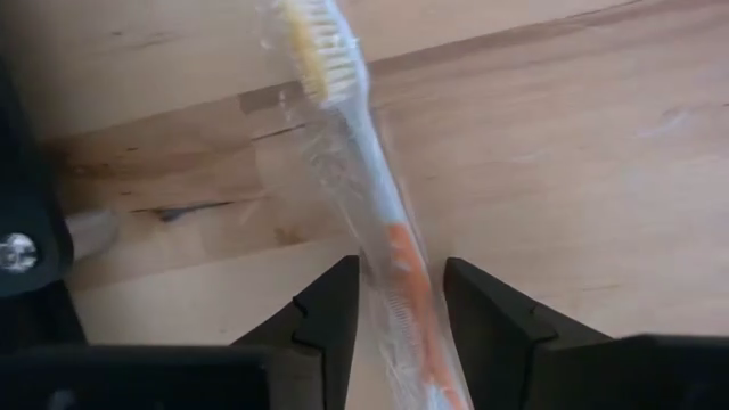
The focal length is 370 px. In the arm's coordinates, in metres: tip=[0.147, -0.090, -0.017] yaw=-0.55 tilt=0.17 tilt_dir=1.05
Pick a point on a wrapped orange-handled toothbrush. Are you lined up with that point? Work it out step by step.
Wrapped orange-handled toothbrush: pixel (387, 246)
Where the gripper would land: (401, 272)
Offset right in the picture ≈ -0.004 m
Offset up in the picture ≈ 0.008 m
Picture right, in the arm's axes = (cos(yaw), sin(yaw)) = (cos(-0.55), sin(-0.55)) = (0.853, -0.523)
Picture up, in the arm's axes = (-sin(yaw), cos(yaw)) = (0.523, 0.853)
Move = offset right × picture right + offset up × picture up = -0.004 × (0.853, -0.523) + 0.008 × (0.523, 0.853) = (0.001, 0.009) m
Target = tip + move = (0.147, -0.090) + (0.001, 0.009) = (0.148, -0.081) m
Length of the move = √(0.001² + 0.009²) = 0.009 m
Lined up (within 0.02 m)? 0.009 < 0.02, so yes
